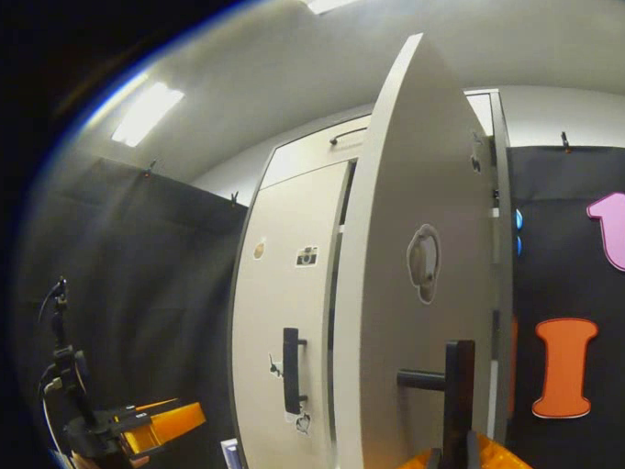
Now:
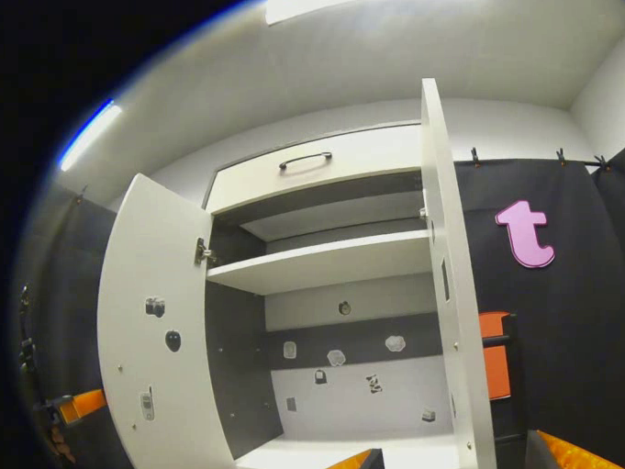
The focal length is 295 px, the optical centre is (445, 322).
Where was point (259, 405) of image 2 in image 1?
hidden
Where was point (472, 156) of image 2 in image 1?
[562, 141]
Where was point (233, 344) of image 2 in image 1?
hidden
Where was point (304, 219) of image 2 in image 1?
hidden
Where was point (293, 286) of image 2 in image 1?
hidden
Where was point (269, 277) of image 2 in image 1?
hidden
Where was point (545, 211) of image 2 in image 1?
out of view
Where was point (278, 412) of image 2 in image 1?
hidden
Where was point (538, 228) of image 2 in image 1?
out of view
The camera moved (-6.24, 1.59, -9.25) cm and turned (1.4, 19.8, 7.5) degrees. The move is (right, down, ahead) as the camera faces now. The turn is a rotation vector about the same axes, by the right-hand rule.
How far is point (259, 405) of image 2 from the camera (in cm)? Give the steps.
Match in image 1: hidden, so can't triangulate
Depth ≈ 50.5 cm
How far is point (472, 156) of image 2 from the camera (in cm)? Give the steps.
Match in image 1: (562, 141)
Lens distortion: too large to triangulate
Depth ≈ 89.0 cm
